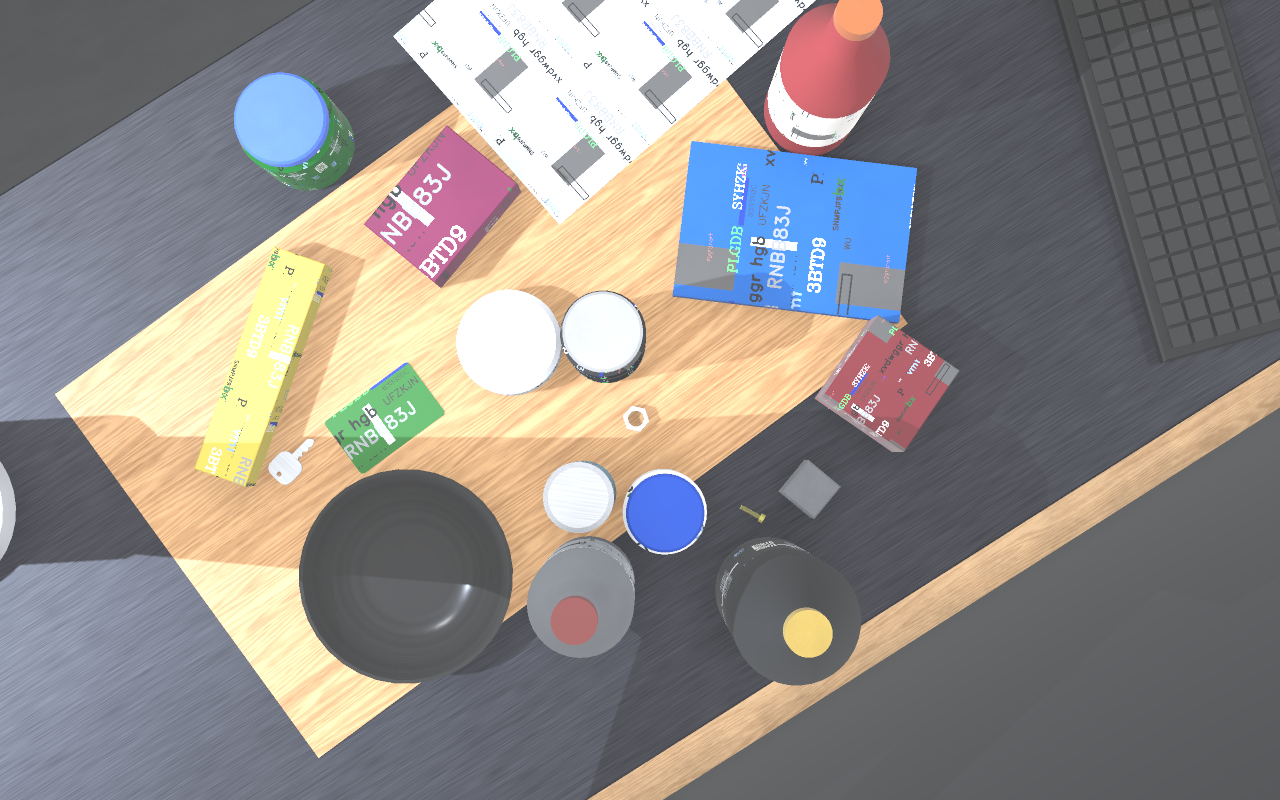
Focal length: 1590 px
Length of the straight line joining the bottle at column 787, row 611 and the key at column 289, row 463?
a) 1.01m b) 0.33m c) 0.48m d) 0.70m
c
Length of the straight line joining the box at column 263, row 368 and the point at column 1043, row 411?
a) 0.64m b) 0.29m c) 0.13m d) 0.06m
a
Length of the straight line joining the point at column 1119, row 44 and the point at column 936, row 223?
a) 0.11m b) 0.21m
b
Length of the straight line joining the point at column 743, row 262 and the point at column 61, row 390?
a) 0.57m b) 0.85m c) 1.25m
a
